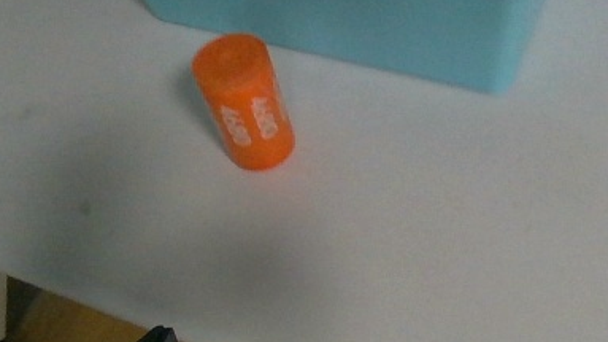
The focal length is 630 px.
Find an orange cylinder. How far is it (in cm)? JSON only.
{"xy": [234, 70], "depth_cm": 36.2}
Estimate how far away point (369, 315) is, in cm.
35.2
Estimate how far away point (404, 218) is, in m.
0.39
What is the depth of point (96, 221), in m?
0.41
